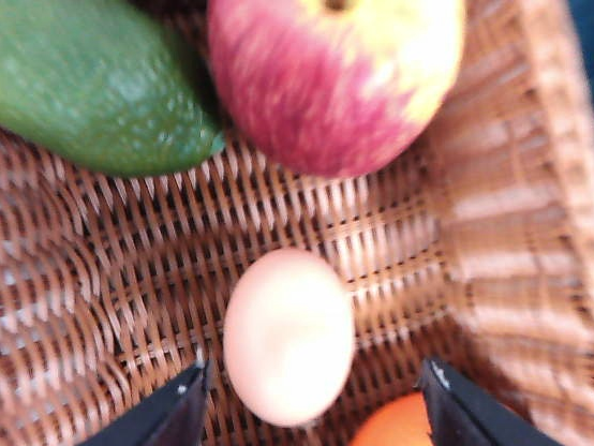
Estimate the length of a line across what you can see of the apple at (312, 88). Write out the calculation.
Actual size ≈ 6.5 cm
Opposite edges: (217, 88), (451, 88)
Size in pixels = 451 − 217 = 234 px
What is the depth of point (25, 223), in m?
0.160
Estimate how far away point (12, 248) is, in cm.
15.4
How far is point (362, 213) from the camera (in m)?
0.188
